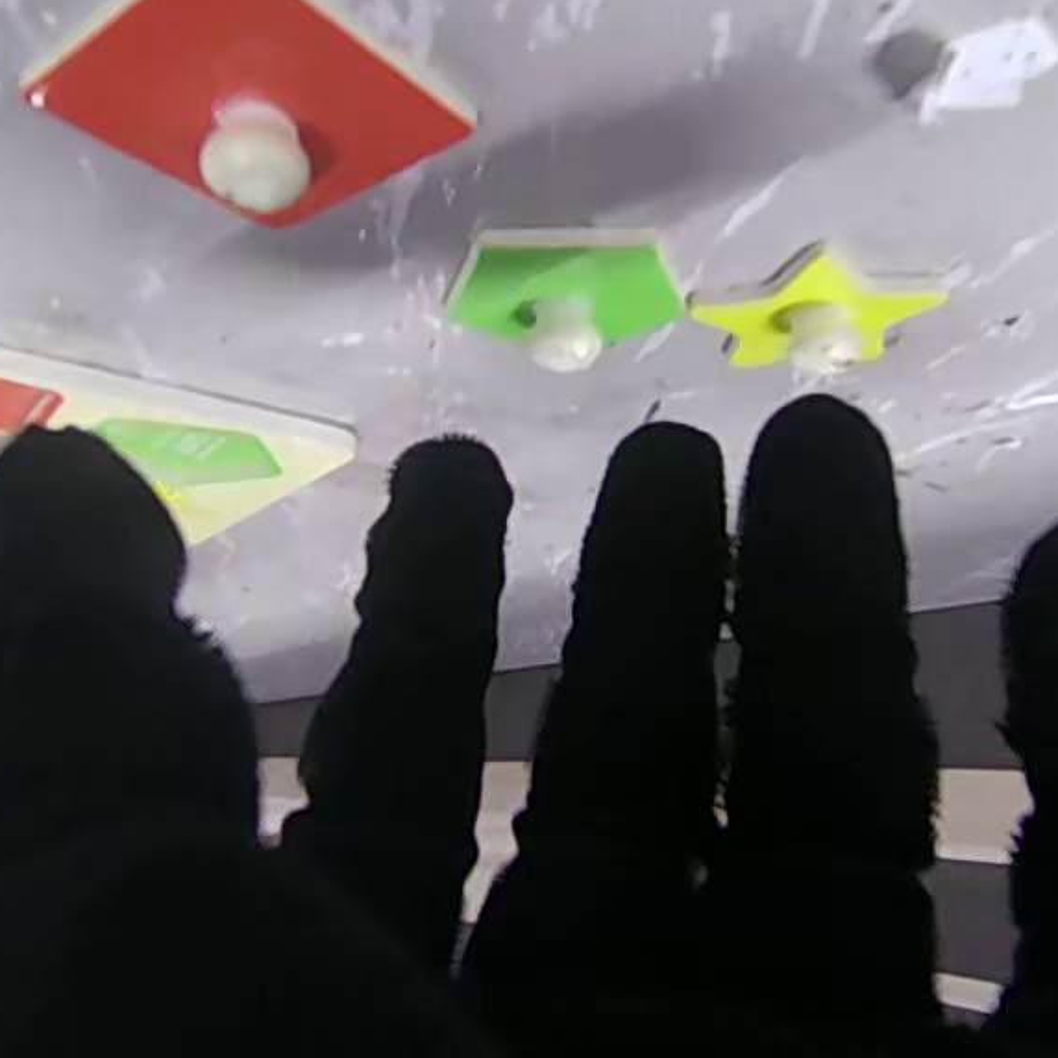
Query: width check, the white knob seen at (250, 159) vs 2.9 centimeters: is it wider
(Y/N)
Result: N
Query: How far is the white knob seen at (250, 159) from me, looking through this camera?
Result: ~12.7 centimeters
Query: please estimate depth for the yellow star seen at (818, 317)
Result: ~18.3 centimeters
